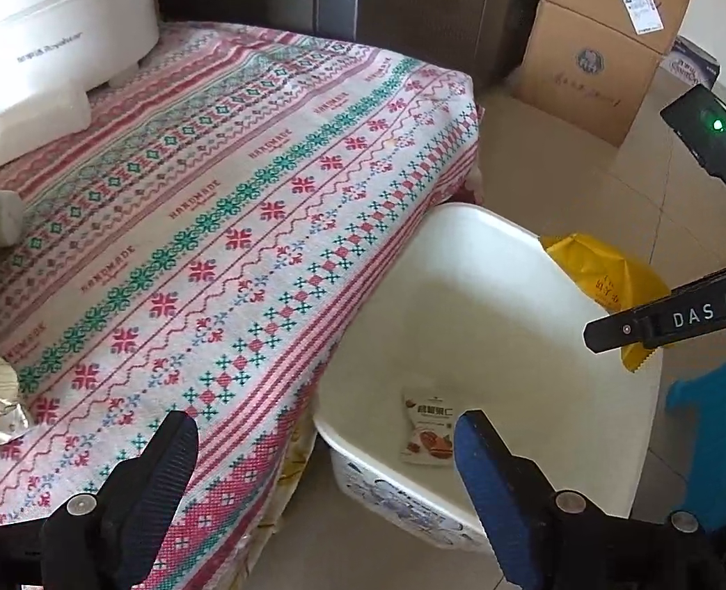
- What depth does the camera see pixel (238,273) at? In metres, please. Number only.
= 0.228
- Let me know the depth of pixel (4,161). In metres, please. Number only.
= 0.271
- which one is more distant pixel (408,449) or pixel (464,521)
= pixel (408,449)
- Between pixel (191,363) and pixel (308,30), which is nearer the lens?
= pixel (191,363)
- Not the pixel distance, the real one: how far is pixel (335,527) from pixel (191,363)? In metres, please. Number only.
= 0.332
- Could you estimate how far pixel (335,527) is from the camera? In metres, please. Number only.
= 0.431
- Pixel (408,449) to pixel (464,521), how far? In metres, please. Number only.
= 0.260
